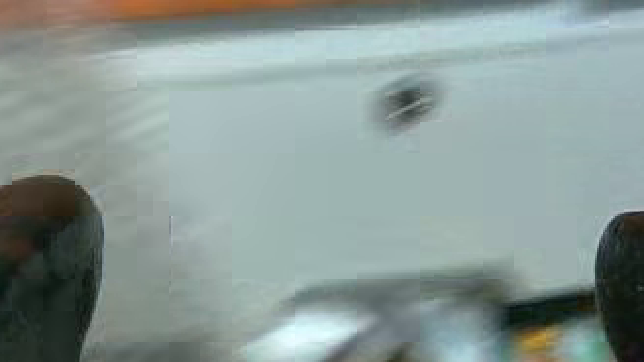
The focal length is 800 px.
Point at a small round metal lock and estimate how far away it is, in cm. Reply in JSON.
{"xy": [409, 97], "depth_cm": 33.8}
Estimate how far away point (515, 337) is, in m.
0.45
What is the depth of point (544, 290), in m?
0.42
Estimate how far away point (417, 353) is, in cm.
42.6
